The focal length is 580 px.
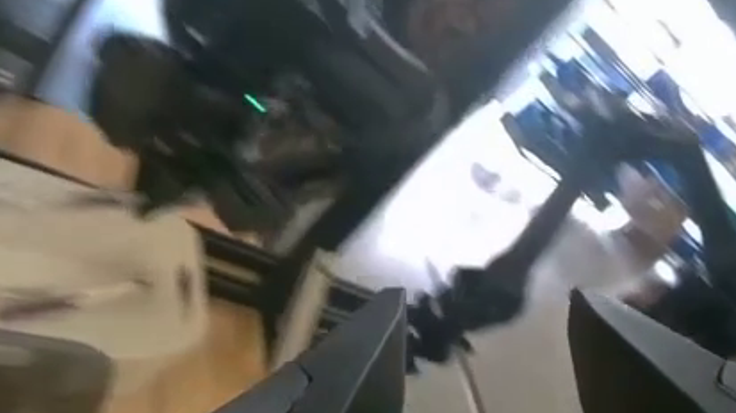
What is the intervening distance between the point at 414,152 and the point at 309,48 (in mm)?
188

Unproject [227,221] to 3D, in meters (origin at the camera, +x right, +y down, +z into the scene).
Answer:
(-0.088, 0.010, 0.383)

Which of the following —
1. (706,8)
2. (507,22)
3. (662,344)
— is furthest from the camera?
(706,8)

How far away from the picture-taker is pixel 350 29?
1.167ft

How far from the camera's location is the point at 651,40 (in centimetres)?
449.3

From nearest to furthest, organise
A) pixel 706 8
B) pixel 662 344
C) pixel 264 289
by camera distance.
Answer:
pixel 662 344 → pixel 264 289 → pixel 706 8

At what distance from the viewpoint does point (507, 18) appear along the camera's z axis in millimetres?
464

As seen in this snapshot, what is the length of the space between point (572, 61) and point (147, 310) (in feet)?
15.934

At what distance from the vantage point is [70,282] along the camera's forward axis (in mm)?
510

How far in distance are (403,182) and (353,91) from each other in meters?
0.188

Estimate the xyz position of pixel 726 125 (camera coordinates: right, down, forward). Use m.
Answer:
(2.920, -0.665, 4.346)

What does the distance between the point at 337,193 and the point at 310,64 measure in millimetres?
206

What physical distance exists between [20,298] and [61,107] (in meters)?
0.269

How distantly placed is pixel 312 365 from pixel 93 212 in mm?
475

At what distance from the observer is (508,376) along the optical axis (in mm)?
2621

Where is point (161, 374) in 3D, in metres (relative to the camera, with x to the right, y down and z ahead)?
(-0.172, 0.142, 0.513)

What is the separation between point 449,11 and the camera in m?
0.472

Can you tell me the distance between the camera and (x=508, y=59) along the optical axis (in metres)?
0.481

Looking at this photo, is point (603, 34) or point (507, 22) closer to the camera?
point (507, 22)

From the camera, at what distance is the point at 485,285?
0.707 metres

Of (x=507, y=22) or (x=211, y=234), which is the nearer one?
(x=507, y=22)

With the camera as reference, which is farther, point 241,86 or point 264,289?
point 264,289

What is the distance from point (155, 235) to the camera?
0.524 m
